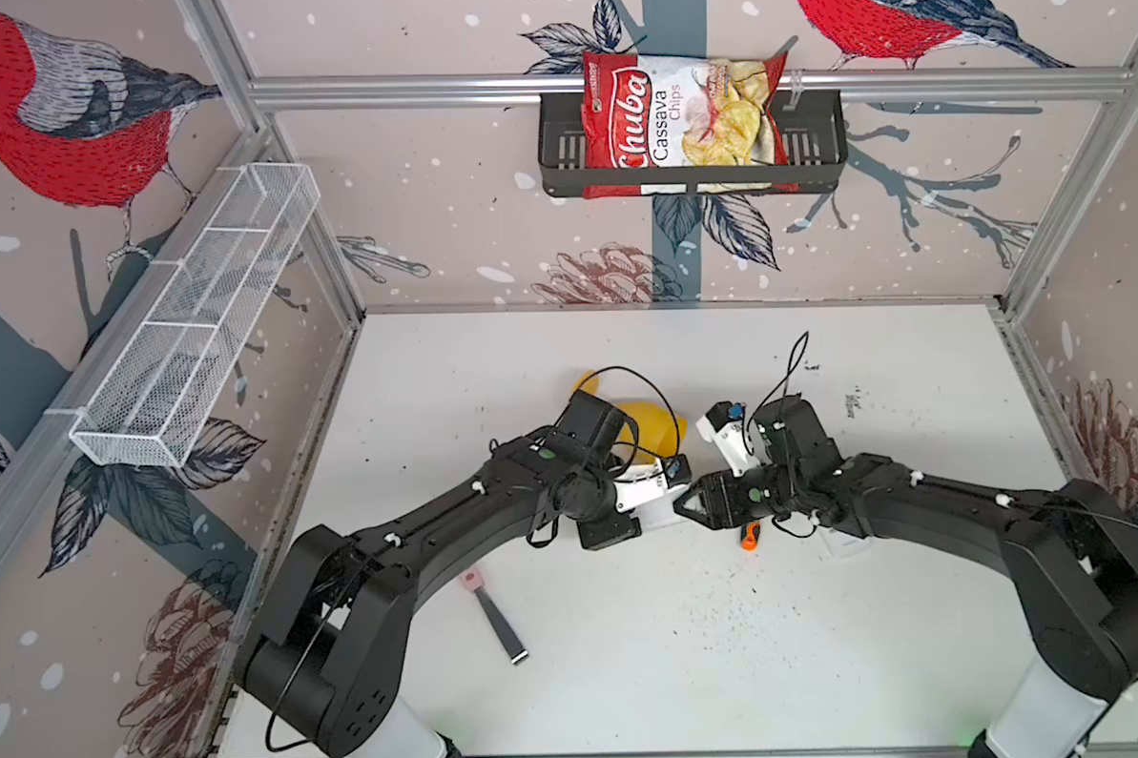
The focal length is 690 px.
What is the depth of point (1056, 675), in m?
0.510
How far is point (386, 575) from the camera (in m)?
0.462
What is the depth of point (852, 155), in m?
1.068
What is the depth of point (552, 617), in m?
0.888
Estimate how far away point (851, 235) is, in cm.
118.2
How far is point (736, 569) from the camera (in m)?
0.921
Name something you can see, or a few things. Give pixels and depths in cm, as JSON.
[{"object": "red cassava chips bag", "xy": [650, 121], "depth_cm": 88.4}]
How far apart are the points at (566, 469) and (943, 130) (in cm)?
78.2
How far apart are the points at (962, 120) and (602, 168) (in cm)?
54.6
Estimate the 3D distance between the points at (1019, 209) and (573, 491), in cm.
90.0
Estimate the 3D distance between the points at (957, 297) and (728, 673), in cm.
82.1
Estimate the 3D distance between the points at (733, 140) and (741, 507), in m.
0.463
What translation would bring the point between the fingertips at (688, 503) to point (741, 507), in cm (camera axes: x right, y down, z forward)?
5.8, -1.2, -8.5
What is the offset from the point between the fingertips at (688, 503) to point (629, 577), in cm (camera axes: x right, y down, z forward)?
-7.7, 10.0, 1.5
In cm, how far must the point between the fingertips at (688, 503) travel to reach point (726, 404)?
14.6
